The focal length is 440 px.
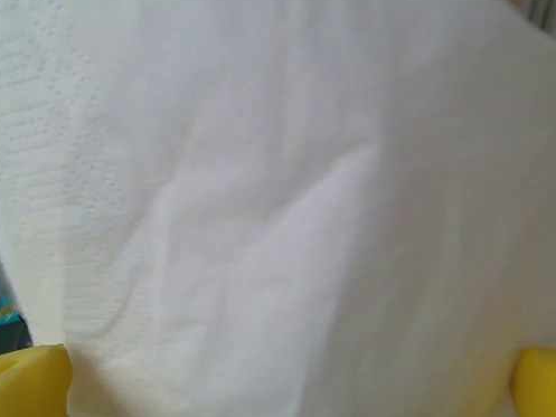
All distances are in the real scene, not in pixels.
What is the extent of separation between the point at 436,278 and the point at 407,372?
1.9cm

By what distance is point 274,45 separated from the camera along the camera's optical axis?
75mm

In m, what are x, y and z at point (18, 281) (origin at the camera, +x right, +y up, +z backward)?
(-0.058, -0.016, -0.099)

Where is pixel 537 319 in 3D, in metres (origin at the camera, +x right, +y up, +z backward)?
(0.056, -0.024, -0.093)

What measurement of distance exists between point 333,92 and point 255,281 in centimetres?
3.8

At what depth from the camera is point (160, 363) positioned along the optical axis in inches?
3.61

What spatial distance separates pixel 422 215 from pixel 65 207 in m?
0.072

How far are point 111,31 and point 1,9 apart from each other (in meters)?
0.024

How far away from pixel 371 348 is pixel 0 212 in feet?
0.275

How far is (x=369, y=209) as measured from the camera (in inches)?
3.10

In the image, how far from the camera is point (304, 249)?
8.1 cm

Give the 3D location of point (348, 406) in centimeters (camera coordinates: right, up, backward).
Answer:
(1.4, -3.9, -8.5)

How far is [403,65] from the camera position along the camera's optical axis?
0.243ft

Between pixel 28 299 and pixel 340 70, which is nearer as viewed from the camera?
pixel 340 70

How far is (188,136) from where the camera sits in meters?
0.083

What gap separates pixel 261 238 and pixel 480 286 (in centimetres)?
4.5

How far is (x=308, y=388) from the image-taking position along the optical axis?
83mm

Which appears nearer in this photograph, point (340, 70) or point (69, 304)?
point (340, 70)

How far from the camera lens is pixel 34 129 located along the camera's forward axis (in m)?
0.090

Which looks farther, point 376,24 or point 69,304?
point 69,304

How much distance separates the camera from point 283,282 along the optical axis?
83mm
